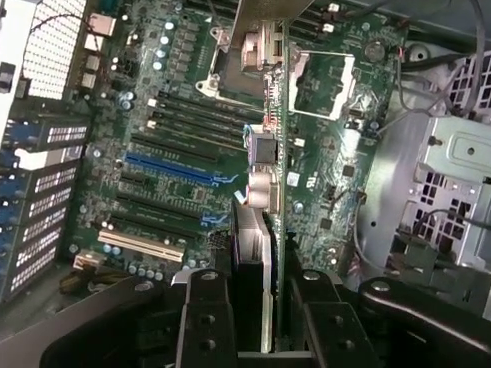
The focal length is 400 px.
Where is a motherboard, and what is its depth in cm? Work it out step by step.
Location: (176, 108)
Opposite edges: (80, 98), (369, 166)
Size in the image = sqrt((369 - 80)^2 + (166 - 98)^2) = 297 px
Real size ≈ 29.9 cm
Distance = focal length * real size / size in the image = 400 * 29.9 / 297 = 40.3 cm
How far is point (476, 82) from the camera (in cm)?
32.3
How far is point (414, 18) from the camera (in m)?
0.39
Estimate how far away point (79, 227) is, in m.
0.40
